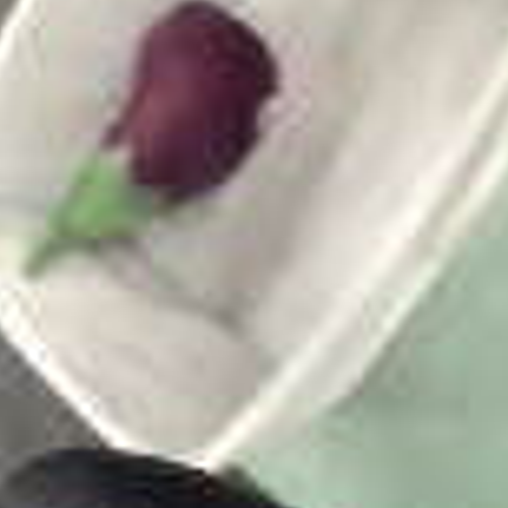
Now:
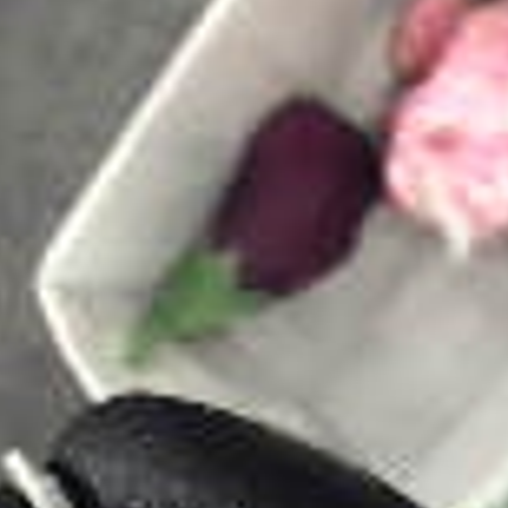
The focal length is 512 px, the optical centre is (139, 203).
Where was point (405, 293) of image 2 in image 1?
[315, 190]
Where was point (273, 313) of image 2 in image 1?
[178, 216]
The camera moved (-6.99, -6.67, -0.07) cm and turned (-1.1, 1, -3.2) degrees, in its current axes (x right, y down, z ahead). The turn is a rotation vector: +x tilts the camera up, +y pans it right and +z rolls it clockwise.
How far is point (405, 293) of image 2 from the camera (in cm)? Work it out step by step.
Match in image 1: (315, 190)
Lens distortion: too large to triangulate
Estimated depth ~ 30.7 cm
